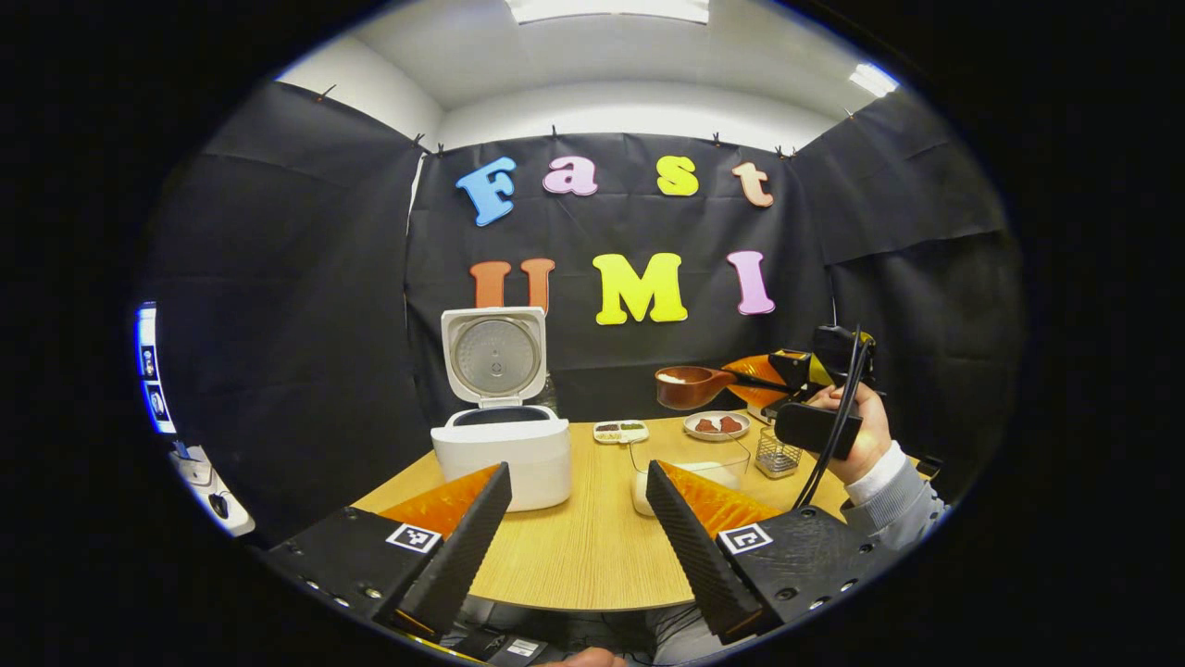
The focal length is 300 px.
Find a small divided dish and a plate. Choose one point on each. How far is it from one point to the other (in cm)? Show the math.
Small divided dish: at (620, 431), depth ≈ 78.0 cm
Plate: at (716, 425), depth ≈ 73.2 cm
Offset across the image ≈ 26.4 cm
Depth offset = 78.0 - 73.2 = 4.8 cm
Straight-line distance = √(offset across the image² + depth offset²) = √(26.4² + 4.8²) = 26.8 cm
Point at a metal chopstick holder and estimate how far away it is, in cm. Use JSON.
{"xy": [778, 455], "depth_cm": 46.0}
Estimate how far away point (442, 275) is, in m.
0.986
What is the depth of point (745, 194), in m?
0.989
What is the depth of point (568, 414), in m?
1.010
